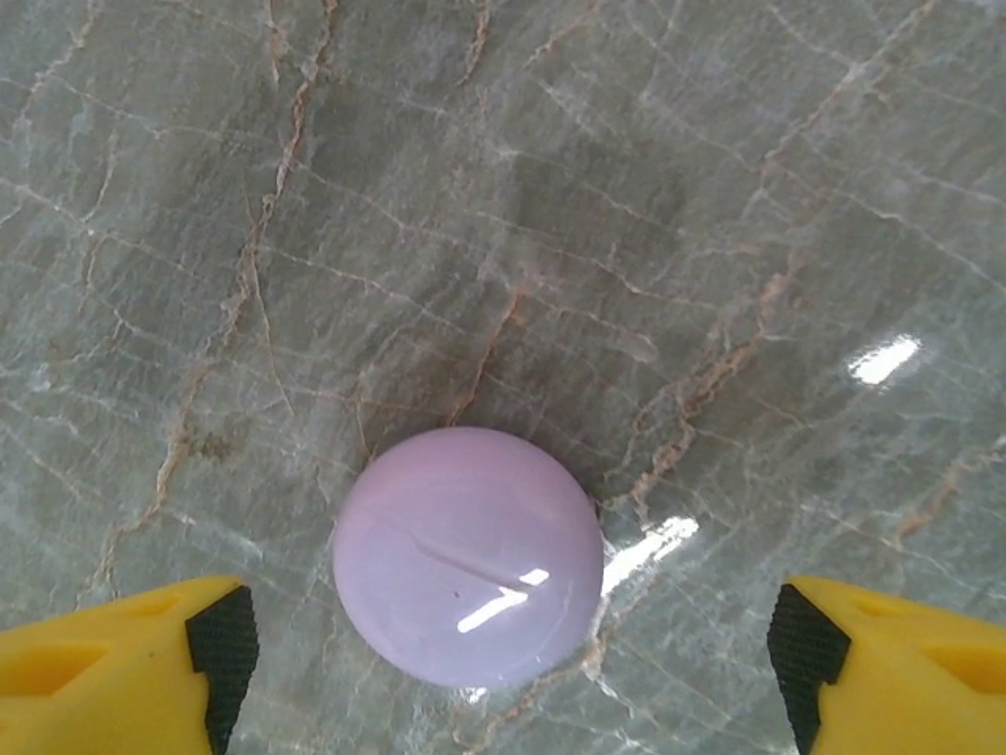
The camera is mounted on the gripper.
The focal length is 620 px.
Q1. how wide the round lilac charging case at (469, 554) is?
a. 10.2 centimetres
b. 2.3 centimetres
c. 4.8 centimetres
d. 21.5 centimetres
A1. c

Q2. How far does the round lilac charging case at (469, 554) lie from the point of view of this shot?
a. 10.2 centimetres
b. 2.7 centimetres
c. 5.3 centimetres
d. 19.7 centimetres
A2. a

